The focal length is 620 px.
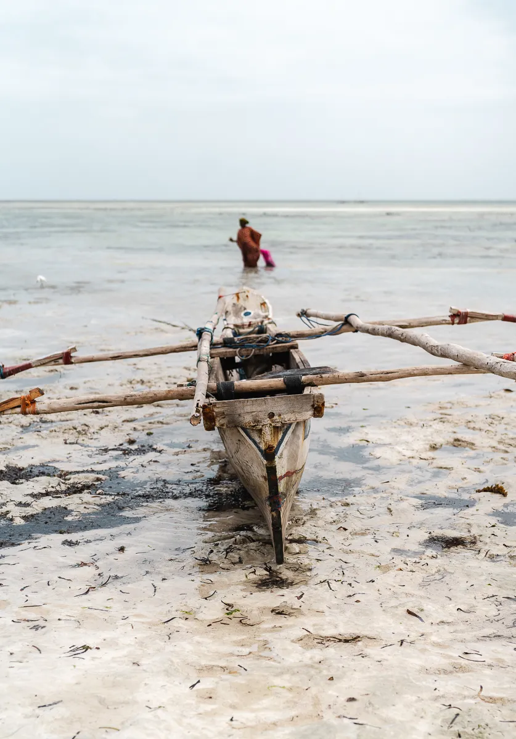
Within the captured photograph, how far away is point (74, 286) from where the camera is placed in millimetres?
15203

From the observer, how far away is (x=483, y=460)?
502cm

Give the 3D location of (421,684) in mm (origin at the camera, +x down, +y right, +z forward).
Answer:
(1281, 666, 2535)

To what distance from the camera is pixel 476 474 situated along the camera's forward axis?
478 cm

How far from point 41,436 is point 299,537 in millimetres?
2883

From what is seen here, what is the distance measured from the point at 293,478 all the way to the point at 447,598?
1.07 meters

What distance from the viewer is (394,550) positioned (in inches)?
149

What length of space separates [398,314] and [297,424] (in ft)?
25.5

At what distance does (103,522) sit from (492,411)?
3.92m

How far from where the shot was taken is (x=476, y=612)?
3115 millimetres

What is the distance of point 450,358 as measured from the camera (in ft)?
15.0

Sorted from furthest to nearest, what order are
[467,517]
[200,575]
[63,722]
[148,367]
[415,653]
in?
[148,367] > [467,517] > [200,575] > [415,653] > [63,722]

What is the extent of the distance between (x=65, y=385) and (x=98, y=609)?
4.37 m

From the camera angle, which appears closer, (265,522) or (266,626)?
(266,626)

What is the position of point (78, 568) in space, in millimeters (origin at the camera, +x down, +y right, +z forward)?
(1147, -1035, 3600)

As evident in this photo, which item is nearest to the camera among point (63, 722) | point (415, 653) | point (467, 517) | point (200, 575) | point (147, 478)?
point (63, 722)

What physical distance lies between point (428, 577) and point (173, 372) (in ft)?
15.9

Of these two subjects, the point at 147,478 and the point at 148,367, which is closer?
the point at 147,478

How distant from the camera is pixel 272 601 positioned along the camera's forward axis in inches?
126

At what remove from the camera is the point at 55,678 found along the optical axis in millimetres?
2539

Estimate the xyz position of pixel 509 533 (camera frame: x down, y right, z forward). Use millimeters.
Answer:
(1035, 1585, 3932)

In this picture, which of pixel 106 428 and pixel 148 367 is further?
pixel 148 367

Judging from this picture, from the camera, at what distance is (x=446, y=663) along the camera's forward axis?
269cm
